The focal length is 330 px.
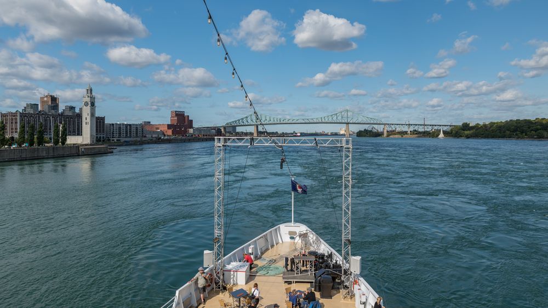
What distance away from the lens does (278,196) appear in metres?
45.5

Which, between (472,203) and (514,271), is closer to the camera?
(514,271)

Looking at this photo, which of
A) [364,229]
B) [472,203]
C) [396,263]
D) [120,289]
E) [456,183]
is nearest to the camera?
[120,289]

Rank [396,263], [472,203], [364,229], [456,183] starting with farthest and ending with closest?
[456,183]
[472,203]
[364,229]
[396,263]

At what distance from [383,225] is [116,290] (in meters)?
23.1

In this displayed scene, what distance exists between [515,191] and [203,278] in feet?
164

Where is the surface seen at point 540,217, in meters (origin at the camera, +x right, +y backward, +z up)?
(27.54, -34.53, -6.58)

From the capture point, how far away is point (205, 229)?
31016mm

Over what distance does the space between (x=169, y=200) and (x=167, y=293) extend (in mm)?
25770

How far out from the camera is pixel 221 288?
14141mm

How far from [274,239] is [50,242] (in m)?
19.7

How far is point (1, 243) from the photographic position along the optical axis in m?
26.8

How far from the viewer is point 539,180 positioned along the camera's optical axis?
57.0 m

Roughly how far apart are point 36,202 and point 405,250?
43.0 metres

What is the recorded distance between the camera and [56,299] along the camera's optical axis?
59.6 feet

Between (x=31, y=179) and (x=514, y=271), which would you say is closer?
(x=514, y=271)

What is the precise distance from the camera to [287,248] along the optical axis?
19.4 meters

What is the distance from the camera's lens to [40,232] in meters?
29.7

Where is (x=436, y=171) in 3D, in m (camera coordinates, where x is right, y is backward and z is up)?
(33.89, -69.56, -3.66)

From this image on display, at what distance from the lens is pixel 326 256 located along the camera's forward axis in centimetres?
1664

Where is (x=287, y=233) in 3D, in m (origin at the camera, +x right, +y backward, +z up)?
(0.83, -20.66, -4.92)

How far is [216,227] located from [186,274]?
23.1ft

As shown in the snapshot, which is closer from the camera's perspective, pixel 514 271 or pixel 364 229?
pixel 514 271
